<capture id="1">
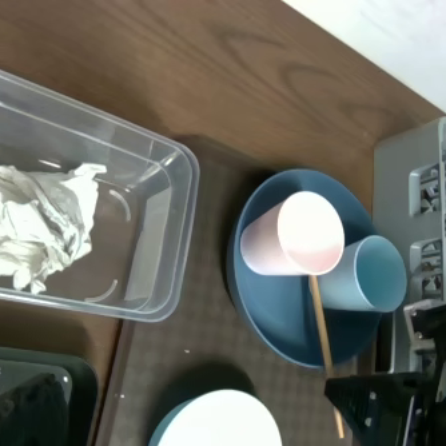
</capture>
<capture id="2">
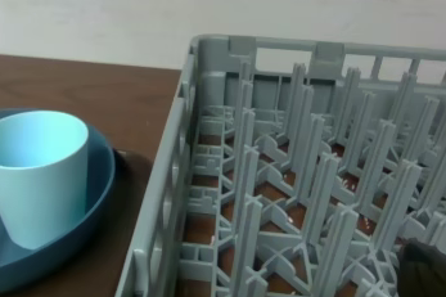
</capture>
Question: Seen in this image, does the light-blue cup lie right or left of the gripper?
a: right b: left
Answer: b

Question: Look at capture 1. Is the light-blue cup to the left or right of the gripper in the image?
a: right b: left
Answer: a

